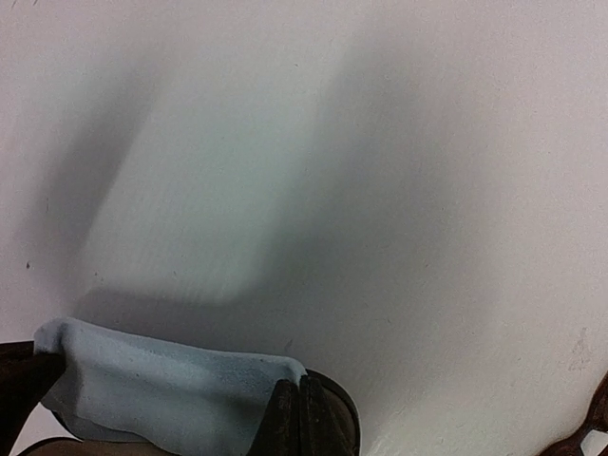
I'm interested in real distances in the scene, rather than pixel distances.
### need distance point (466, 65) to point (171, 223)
Roughly 155 millimeters.

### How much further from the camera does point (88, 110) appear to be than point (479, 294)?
Close to 38 millimeters.

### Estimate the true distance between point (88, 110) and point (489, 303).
~225 millimeters

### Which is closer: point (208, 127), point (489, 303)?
The nearer one is point (489, 303).

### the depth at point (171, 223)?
Somewhere near 138 millimeters.

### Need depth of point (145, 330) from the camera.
I'd say 135 millimeters.

